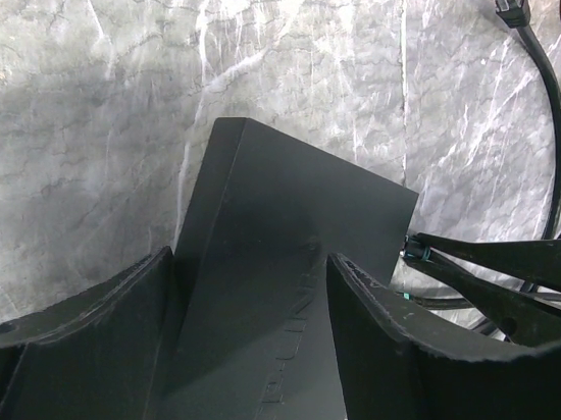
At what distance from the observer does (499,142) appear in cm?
26.5

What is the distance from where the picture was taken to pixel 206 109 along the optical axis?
15.2 cm

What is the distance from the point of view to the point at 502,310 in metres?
0.17

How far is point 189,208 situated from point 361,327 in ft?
0.26

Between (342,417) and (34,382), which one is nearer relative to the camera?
(34,382)

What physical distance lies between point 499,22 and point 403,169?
112 mm

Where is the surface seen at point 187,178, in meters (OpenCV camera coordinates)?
(-0.036, -0.012, 0.153)

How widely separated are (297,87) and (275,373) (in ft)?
0.39

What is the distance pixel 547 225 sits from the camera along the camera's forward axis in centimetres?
32.3

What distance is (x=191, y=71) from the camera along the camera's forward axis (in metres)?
0.15

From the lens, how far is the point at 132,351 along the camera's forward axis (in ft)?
0.34

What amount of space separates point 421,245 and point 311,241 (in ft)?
0.29

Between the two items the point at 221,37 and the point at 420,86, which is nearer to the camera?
the point at 221,37

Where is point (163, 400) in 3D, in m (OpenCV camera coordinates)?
(-0.040, 0.065, 0.133)

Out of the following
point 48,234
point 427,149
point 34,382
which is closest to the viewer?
point 34,382

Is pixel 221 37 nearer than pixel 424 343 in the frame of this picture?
No

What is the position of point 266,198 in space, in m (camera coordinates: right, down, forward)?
(-0.005, -0.004, 0.141)

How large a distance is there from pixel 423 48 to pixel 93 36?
162mm

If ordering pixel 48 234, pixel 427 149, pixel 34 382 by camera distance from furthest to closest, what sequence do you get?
pixel 427 149, pixel 48 234, pixel 34 382

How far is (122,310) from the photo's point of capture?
9.7 cm

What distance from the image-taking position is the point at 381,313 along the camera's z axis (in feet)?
0.29

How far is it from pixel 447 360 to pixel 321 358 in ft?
0.43

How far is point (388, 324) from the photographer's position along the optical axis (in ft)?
0.27
